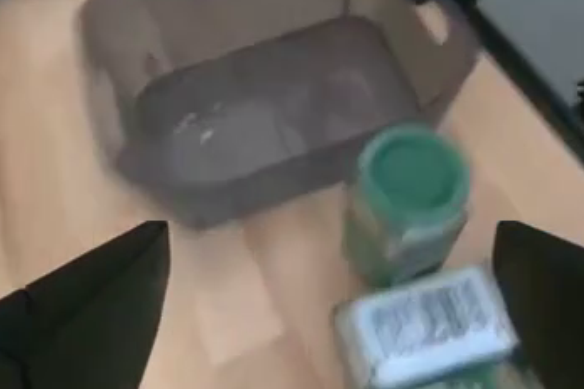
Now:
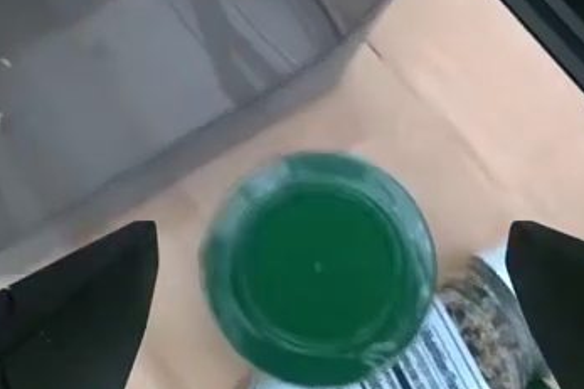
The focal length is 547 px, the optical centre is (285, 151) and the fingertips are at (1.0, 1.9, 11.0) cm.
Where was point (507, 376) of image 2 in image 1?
[507, 322]
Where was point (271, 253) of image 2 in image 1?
[389, 164]
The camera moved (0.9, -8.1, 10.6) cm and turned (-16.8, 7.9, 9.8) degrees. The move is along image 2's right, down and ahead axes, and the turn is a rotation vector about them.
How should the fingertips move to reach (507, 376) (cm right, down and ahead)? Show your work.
In image 1: (507, 322)
Lens distortion: small
With the camera's turn undone = (507, 322) rotated by (16.8, -7.9, -9.8) degrees = (427, 123)
Parallax in y = 123 − 376 = -253 px
Pixels from centre = 123 − 151 = -28 px
Depth = (focal length × move down − pixels from centre × move ahead) ÷ parallax = (547 × (-8.1) − (-28) × 10.6) ÷ (-253) = (-4430.7 − (-296.8)) ÷ (-253) = -4133.9 ÷ (-253) = 16.3 cm
Right of the camera = (x − centre x) × depth ÷ focal length = (507 − 285) × 16.3 ÷ 547 = 6.6 cm
Down from the camera = (y − centre y) × depth ÷ focal length = (376 − 151) × 16.3 ÷ 547 = 6.7 cm
From the fingertips = (right, down, depth) − fingertips = (6.6, 6.7, 16.3) − (1.0, 1.9, 11.0) = (5.6, 4.8, 5.3) cm
Between the fingers? no
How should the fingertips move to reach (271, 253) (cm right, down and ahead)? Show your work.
In image 1: (389, 164)
Lens distortion: small
With the camera's turn undone = (389, 164) rotated by (16.8, -7.9, -9.8) degrees = (302, -11)
Parallax in y = -11 − 253 = -264 px
Pixels from centre = -11 − 151 = -162 px
Depth = (focal length × move down − pixels from centre × move ahead) ÷ parallax = (547 × (-8.1) − (-162) × 10.6) ÷ (-264) = (-4430.7 − (-1717.2)) ÷ (-264) = -2713.5 ÷ (-264) = 10.3 cm
Right of the camera = (x − centre x) × depth ÷ focal length = (271 − 285) × 10.3 ÷ 547 = -0.3 cm
Down from the camera = (y − centre y) × depth ÷ focal length = (253 − 151) × 10.3 ÷ 547 = 1.9 cm
From the fingertips = (right, down, depth) − fingertips = (-0.3, 1.9, 10.3) − (1.0, 1.9, 11.0) = (-1.3, 0.0, -0.7) cm
Between the fingers? yes
